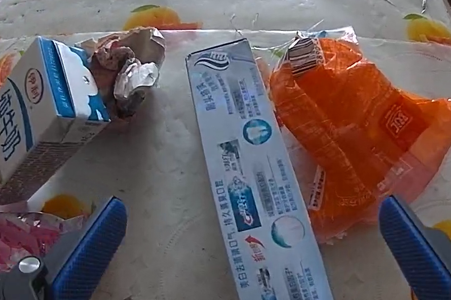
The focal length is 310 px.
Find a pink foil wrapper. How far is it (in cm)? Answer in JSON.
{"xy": [0, 238], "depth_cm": 13.1}
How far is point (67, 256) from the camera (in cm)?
7.0
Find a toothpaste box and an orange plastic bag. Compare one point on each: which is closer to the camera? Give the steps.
Toothpaste box: at (276, 263), depth ≈ 11.2 cm
Orange plastic bag: at (377, 140), depth ≈ 15.6 cm
Comparison: 11.2 < 15.6
Answer: toothpaste box
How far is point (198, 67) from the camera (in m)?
0.164
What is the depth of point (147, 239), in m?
0.164
